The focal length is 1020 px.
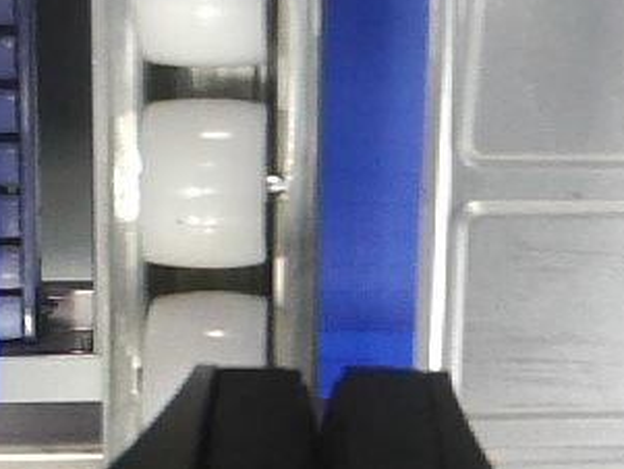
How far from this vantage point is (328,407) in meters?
0.10

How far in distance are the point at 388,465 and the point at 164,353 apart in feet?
0.33

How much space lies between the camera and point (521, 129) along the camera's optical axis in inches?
6.74

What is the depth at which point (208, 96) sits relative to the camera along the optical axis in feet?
0.64

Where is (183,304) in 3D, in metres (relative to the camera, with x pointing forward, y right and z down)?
(0.191, -0.024, 0.013)

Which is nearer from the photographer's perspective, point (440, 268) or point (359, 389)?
point (359, 389)

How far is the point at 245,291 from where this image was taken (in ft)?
0.65

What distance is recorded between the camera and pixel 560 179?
174 mm

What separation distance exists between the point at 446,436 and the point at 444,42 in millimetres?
86

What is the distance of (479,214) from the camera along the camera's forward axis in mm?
174

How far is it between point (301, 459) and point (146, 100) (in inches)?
4.20

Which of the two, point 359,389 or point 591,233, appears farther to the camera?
point 591,233

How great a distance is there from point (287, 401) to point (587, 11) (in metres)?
0.10

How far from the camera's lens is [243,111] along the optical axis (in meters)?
0.19

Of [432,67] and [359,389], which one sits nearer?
[359,389]

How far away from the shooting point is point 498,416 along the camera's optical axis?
0.597 feet

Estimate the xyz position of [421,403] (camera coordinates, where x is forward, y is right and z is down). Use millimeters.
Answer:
(104, 11, 17)

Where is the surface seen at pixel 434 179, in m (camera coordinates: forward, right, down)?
(0.173, 0.021, -0.009)

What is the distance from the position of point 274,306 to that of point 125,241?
1.22 inches

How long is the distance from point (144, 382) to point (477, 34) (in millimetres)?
85

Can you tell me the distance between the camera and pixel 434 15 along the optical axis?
0.17m
